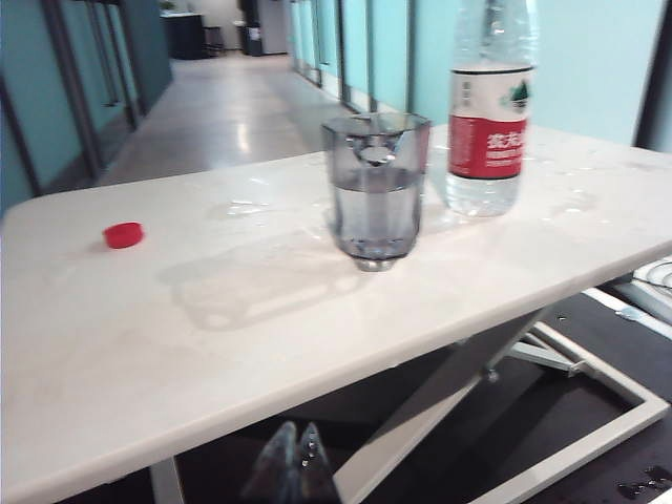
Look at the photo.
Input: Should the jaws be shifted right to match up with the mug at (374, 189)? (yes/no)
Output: Yes
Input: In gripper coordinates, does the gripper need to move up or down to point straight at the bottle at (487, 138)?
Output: Down
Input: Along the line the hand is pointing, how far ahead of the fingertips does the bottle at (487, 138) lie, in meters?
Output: ~0.342 m
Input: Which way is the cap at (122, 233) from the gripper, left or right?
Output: Left
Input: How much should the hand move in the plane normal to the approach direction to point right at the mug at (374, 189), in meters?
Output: 0.028 m right, then 0.047 m down
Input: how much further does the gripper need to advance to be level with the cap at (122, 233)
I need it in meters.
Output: ~0.317 m
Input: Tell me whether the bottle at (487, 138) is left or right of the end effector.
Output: Right
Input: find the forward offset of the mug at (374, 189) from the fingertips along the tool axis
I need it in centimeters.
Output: ~25.8 cm
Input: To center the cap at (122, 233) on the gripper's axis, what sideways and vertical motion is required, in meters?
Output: 0.193 m left, then 0.113 m down
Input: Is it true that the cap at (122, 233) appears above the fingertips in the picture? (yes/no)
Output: Yes
